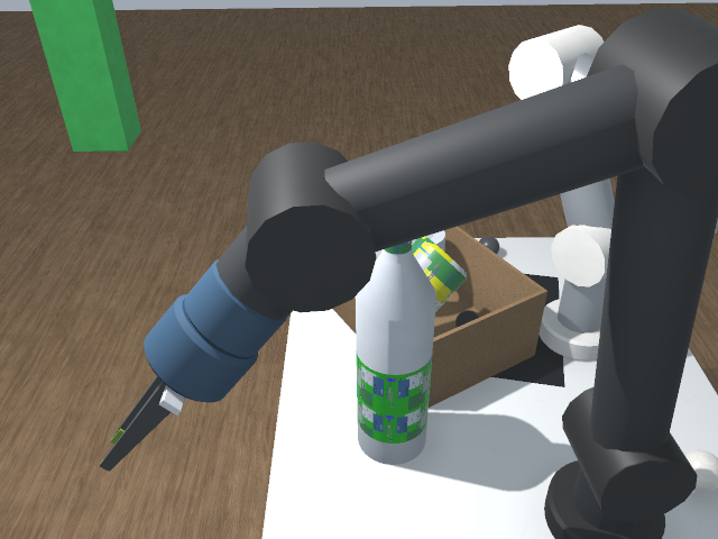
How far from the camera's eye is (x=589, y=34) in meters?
0.816

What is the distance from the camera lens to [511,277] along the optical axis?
93.7 cm

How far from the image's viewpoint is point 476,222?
2446mm

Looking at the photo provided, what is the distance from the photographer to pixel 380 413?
75.1cm

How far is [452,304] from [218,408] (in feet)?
2.939

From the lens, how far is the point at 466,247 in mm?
1011

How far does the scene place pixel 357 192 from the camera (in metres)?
0.459

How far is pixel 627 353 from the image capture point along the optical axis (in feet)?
1.783

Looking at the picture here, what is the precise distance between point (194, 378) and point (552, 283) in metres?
0.750

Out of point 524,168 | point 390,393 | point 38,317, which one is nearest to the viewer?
point 524,168

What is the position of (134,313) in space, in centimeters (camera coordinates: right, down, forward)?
(-70.6, 13.9, 202.9)

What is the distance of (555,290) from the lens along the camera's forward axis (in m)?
1.082

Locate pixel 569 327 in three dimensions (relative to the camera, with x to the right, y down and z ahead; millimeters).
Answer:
(308, 85, 947)

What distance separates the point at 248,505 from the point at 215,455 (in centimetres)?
17.3

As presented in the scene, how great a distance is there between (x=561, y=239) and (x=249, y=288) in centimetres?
53.3

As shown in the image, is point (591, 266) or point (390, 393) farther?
point (591, 266)

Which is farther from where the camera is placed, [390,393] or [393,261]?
[390,393]
